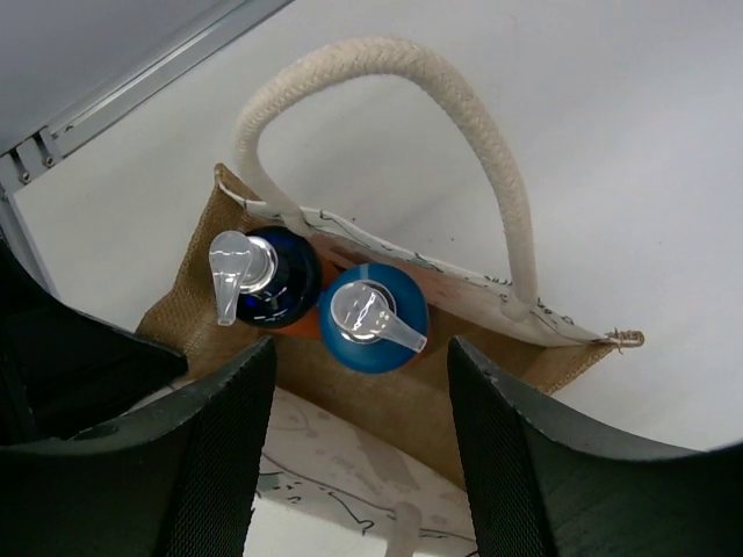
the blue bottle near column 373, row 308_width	5.1 centimetres
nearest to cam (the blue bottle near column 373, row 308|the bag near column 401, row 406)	the blue bottle
